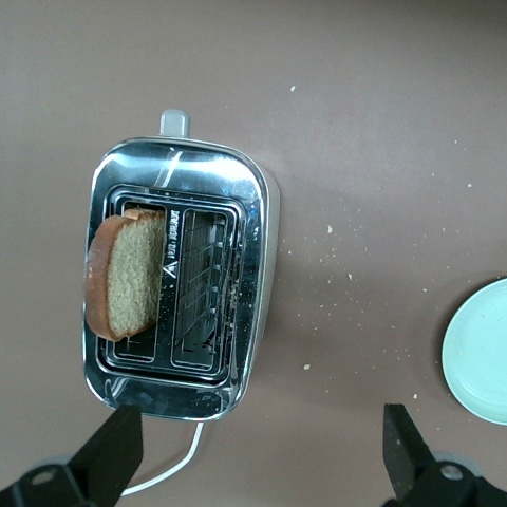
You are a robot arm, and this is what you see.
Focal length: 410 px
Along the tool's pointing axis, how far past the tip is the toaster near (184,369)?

The toaster near (184,369): 19.0 cm.

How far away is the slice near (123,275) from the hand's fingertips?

Close to 20.0 cm.

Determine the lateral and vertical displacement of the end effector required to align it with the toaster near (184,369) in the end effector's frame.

Move 8.2 cm left and 5.2 cm down.

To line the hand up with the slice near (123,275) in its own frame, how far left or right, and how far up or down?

Shift 12.0 cm left and 3.5 cm up.

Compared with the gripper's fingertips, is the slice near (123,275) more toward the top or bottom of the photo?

The slice near (123,275) is closer to the top edge than the gripper's fingertips.

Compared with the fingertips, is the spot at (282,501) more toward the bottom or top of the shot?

The spot at (282,501) is nearer the bottom of the shot than the fingertips.

